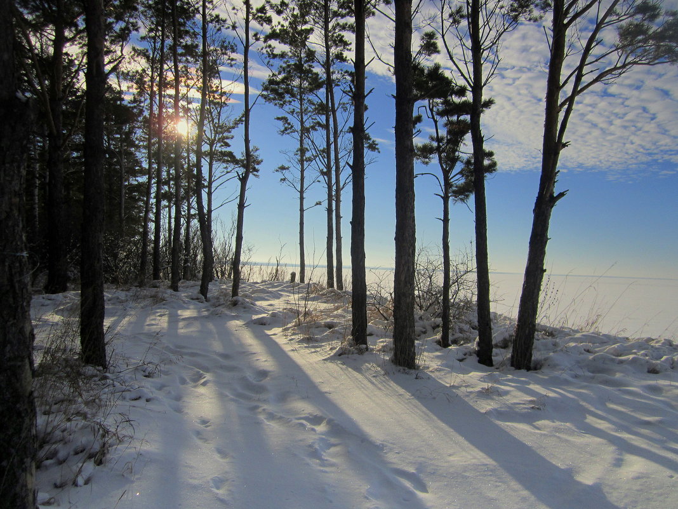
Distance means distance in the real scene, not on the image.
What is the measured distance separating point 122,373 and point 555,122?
607 centimetres

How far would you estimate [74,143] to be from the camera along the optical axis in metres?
13.9

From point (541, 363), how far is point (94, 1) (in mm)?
6814

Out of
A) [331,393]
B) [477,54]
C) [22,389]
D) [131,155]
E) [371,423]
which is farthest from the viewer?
[131,155]

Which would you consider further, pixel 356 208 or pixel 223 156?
pixel 223 156

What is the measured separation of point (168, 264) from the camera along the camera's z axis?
49.6ft

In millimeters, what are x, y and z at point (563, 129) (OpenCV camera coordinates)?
(2965, -1644, 4770)

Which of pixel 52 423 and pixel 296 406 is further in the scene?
pixel 296 406

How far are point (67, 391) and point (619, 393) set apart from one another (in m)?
5.29

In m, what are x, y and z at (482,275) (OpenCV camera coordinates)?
(2.20, 0.32, 5.55)

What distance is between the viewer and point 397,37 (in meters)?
4.69

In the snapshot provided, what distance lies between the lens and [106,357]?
4.08 metres

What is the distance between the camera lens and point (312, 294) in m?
11.7

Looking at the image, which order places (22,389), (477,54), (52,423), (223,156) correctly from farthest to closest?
(223,156) > (477,54) > (52,423) > (22,389)

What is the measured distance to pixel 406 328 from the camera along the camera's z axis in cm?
465

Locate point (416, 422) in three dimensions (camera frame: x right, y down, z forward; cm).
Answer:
(69, 149, 319)

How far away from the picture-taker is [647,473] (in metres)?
2.44

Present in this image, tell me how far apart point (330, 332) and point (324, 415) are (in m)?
3.01

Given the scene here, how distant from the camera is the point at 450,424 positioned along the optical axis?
3174mm

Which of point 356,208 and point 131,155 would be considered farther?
point 131,155

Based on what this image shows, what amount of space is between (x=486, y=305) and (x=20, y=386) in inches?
206

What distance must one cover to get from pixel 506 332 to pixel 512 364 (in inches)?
48.2

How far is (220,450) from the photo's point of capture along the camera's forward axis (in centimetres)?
256
